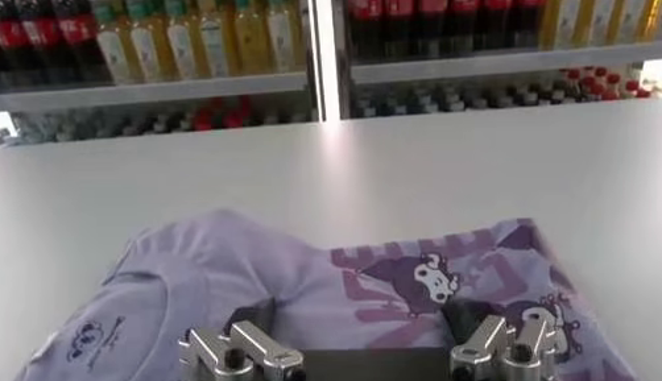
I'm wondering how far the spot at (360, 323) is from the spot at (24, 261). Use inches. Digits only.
9.5
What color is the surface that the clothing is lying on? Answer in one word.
White
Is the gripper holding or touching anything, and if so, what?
The gripper's fingers appear to be touching the light purple clothing.
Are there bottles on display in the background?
Yes, there are rows of bottles on the shelves in the background.
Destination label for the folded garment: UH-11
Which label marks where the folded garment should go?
The folded garment should go to the place labeled UH-11.
